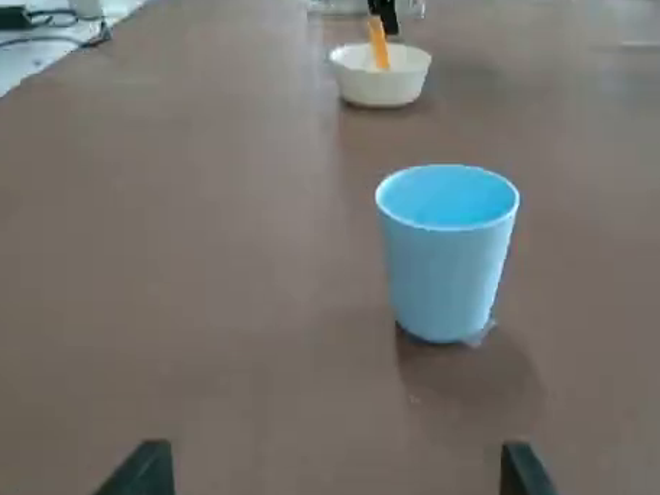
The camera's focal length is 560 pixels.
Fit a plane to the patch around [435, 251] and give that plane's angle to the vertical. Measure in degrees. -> Around 2°
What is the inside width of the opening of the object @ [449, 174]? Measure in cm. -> Around 6.8 cm
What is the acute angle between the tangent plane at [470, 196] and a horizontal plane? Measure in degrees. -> Around 73°
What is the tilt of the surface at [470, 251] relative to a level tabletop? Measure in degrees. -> Around 88°
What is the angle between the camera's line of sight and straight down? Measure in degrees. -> Around 57°
